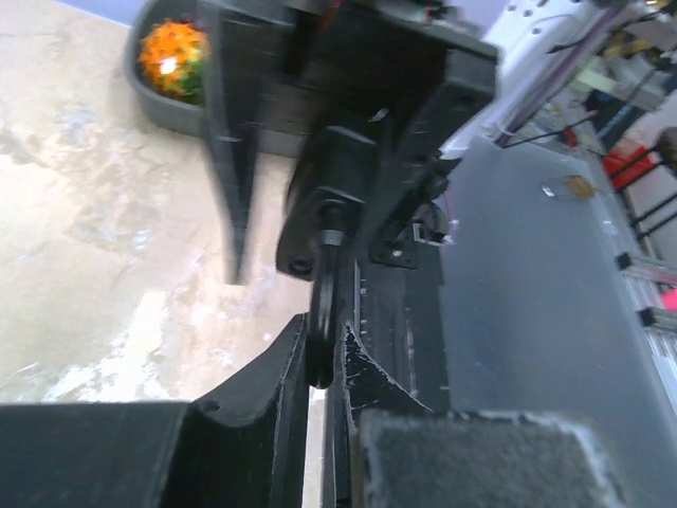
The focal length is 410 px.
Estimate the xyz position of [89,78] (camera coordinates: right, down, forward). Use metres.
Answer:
(-0.347, -0.242, 0.552)

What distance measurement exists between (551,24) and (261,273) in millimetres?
390

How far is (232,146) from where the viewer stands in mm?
148

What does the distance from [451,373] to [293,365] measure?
0.441 m

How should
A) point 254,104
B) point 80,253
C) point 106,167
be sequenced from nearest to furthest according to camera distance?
point 254,104, point 80,253, point 106,167

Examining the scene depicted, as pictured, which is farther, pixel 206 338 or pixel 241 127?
pixel 206 338

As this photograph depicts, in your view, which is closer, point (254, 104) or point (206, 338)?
point (254, 104)

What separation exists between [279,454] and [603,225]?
900 millimetres

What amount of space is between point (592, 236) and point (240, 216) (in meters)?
0.795

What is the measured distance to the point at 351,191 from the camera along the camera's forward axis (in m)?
0.158

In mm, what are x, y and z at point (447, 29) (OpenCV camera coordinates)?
(33, -74, 133)

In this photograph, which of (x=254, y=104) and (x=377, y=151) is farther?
(x=377, y=151)

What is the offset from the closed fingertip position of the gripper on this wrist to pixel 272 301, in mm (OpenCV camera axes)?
(-76, 26, 330)

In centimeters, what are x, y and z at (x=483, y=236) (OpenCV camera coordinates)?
(22.2, -3.3, 66.1)

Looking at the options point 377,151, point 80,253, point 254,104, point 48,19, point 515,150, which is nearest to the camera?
point 254,104

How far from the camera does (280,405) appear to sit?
0.287 ft

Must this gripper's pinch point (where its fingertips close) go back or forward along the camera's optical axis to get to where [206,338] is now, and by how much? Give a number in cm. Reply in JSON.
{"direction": "forward", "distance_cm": 28.0}

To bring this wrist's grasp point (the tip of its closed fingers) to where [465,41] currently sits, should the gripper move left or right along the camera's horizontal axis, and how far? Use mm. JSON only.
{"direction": "right", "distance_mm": 48}

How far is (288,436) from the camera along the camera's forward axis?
99 mm

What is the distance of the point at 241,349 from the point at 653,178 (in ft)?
8.302

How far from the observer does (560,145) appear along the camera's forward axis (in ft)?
2.989

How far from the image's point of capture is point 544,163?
850mm

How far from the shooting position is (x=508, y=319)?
0.586 meters

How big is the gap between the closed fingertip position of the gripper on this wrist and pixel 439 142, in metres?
0.082

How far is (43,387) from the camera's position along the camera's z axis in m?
0.355

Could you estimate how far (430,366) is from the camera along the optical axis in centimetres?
49.9

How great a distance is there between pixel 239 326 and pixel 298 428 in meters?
0.347
